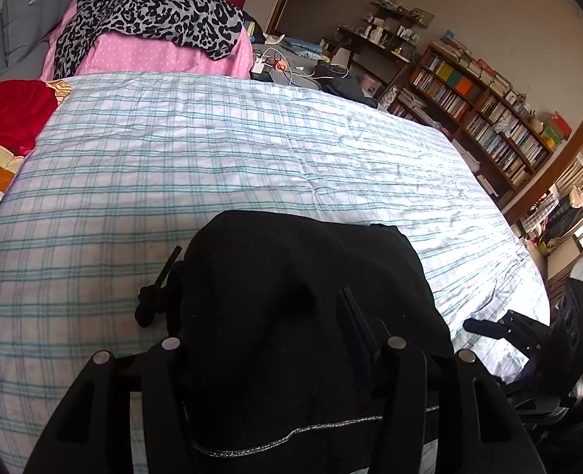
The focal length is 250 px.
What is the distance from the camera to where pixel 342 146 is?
0.498 meters

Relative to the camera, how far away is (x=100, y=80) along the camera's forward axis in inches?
11.91

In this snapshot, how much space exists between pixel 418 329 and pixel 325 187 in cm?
26.1

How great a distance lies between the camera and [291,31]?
3726 millimetres

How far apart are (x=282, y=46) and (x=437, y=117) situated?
1717 millimetres

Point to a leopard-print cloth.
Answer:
[154,17]

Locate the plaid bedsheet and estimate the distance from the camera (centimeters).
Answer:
(207, 159), 32.7 centimeters

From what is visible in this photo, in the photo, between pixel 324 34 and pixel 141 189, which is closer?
pixel 141 189

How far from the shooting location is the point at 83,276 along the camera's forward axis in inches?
6.49

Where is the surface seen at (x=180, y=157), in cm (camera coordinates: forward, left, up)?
(30.8, 15.3, 11.0)

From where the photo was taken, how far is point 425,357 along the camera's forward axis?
0.066 meters

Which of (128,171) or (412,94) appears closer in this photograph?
(128,171)

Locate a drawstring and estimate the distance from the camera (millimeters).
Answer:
(158, 288), 182 millimeters

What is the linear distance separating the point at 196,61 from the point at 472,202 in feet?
3.336

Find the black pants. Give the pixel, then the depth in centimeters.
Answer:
[299,296], 15.5 centimeters

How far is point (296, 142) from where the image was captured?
44.5 centimetres

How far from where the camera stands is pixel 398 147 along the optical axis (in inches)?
23.67

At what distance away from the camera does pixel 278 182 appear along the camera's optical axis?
0.354 meters

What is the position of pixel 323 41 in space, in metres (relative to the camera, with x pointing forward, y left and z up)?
(2.971, -0.528, 3.028)

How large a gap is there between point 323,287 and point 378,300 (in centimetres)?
5.5

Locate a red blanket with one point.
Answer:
[5, 110]

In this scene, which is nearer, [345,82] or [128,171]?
[128,171]
